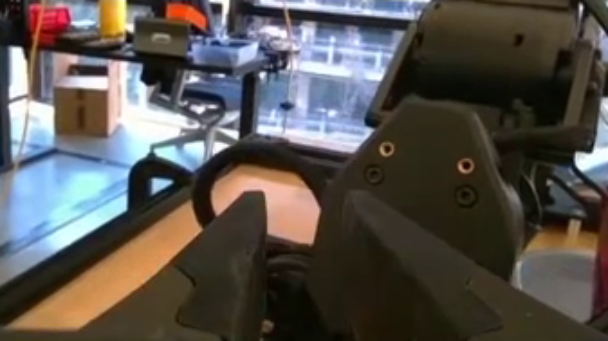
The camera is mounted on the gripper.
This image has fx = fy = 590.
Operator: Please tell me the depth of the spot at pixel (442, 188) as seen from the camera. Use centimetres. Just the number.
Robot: 18.8
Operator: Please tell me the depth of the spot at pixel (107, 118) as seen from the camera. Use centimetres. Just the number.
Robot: 334.5
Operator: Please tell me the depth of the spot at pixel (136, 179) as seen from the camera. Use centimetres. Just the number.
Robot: 65.3
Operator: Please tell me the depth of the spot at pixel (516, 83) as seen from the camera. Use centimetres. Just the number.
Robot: 24.3
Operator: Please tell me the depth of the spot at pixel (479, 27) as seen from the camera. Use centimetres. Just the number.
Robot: 25.0
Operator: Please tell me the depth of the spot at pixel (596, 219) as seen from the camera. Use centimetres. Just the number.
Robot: 67.3
